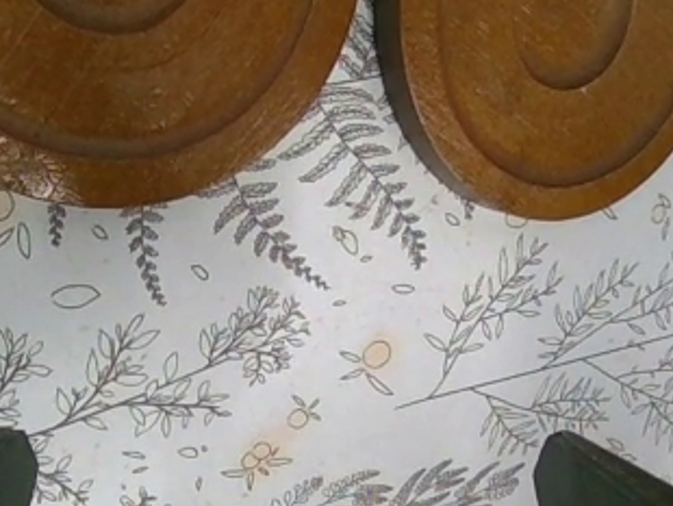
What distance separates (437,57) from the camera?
20.5 centimetres

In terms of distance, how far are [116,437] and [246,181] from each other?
0.224 ft

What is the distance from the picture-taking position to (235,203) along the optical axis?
0.655ft

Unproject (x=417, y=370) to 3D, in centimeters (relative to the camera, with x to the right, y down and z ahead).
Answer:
(2.3, 3.3, 23.6)

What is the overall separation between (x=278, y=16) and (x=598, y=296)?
0.137 metres

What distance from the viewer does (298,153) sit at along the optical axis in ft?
0.671

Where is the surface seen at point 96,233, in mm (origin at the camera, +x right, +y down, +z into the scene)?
(-53, -4, 185)

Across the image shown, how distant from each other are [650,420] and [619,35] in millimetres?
131

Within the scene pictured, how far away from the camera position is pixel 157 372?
0.199 metres

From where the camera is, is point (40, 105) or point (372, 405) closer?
point (40, 105)

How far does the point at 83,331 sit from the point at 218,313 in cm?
3.2

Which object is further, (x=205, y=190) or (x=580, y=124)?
(x=580, y=124)

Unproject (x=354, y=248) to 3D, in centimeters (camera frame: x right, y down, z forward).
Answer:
(0.5, -0.1, 21.8)

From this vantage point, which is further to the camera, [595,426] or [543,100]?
[595,426]

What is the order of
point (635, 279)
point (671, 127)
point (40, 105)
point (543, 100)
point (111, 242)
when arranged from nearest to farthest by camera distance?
point (40, 105), point (111, 242), point (543, 100), point (671, 127), point (635, 279)

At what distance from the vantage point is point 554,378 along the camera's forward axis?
262 millimetres

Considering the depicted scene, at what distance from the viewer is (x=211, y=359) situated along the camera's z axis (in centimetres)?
20.5

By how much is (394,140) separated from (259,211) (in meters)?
0.040

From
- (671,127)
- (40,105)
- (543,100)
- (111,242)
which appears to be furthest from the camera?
(671,127)

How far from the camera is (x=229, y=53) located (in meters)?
0.181

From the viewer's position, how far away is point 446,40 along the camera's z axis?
206 millimetres

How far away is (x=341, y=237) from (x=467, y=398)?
0.221 feet

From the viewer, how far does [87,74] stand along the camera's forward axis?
169 mm
